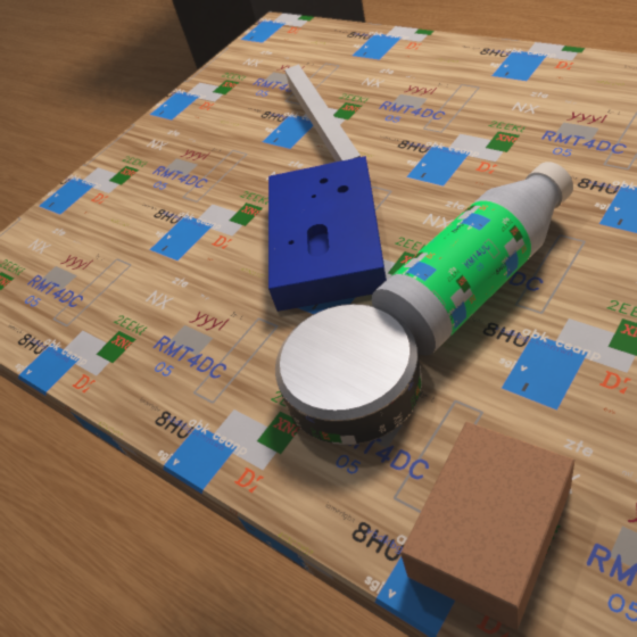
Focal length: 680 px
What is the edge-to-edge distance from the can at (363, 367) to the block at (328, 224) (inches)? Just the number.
1.4
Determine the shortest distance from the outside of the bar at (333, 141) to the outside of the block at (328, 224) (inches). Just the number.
0.2
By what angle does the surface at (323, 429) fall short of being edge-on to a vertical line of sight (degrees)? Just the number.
0
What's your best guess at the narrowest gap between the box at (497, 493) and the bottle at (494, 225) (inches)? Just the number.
2.4
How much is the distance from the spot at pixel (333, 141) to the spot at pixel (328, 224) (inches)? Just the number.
4.4
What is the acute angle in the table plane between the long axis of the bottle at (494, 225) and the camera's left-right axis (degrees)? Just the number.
44
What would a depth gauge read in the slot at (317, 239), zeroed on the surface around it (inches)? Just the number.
0.4
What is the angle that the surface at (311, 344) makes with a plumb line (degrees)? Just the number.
90
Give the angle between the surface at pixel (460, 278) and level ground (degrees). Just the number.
42
